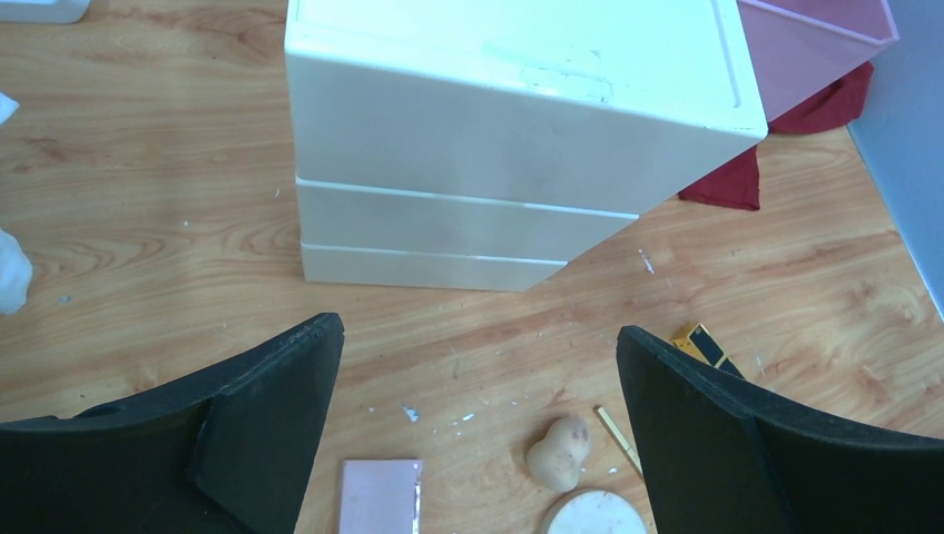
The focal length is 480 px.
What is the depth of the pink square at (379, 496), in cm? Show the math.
Actual size ≈ 5.1 cm
Edges: (341, 496), (420, 496)
Size in pixels = 420 - 341 = 79 px
Depth = focal length * actual size / size in pixels = 480 * 5.1 / 79 = 31.0 cm
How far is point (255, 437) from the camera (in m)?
0.09
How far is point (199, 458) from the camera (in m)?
0.07
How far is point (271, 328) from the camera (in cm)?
33.0
